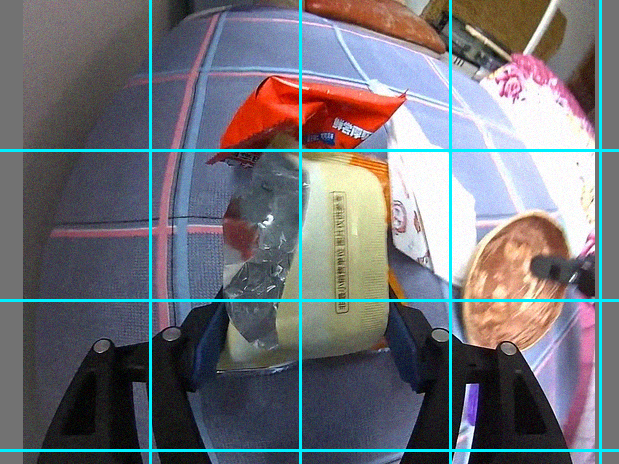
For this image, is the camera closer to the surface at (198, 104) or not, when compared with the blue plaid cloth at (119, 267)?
Nope.

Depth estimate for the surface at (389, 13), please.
69.6 centimetres.

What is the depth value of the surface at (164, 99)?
16.5 centimetres.

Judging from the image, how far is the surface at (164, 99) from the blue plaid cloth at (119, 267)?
14.2 centimetres.

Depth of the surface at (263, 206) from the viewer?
9.2 centimetres.

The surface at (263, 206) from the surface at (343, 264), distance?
3.5 centimetres.

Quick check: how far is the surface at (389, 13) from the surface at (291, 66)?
92.6 centimetres.

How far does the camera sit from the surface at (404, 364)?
7.4 centimetres.

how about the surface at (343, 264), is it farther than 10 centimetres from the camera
Nope.

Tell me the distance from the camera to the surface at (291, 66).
21.4 centimetres.

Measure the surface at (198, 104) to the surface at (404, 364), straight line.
21.2 centimetres.

